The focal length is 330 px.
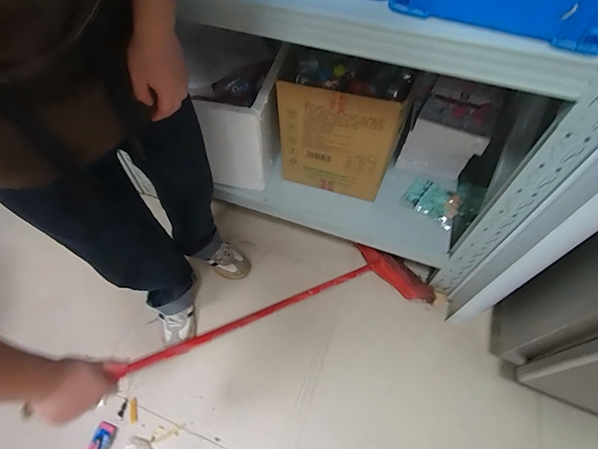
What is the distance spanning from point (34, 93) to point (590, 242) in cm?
105.7

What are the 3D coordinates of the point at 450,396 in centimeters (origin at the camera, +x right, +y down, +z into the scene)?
(44.4, 50.3, 100.4)

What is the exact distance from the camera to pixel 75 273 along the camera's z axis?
1302 millimetres

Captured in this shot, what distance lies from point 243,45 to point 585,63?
0.843m

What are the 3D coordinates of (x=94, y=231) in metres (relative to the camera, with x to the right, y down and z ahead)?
(-0.385, 0.012, 0.625)

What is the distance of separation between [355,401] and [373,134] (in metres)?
0.772

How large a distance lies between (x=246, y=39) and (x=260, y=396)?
1.057 metres

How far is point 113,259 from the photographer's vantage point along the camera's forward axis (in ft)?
2.188

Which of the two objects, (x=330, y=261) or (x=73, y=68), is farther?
(x=330, y=261)

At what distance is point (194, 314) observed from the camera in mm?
1068

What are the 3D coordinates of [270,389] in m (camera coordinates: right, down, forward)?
(-0.083, 0.479, 0.991)

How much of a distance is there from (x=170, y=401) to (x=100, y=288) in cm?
60.3

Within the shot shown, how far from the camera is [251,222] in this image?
130.8cm

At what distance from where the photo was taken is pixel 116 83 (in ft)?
1.637

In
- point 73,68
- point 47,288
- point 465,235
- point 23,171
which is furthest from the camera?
point 47,288

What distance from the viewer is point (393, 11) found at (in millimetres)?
555

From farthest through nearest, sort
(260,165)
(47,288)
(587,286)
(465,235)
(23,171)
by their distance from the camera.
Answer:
(47,288) > (260,165) > (465,235) > (587,286) > (23,171)

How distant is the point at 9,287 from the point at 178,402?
29.78 inches

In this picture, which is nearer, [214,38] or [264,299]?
[214,38]

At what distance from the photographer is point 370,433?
3.163 feet

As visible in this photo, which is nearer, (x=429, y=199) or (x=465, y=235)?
(x=465, y=235)

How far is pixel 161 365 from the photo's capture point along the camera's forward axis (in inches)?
40.19

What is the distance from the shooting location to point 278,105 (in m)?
0.906
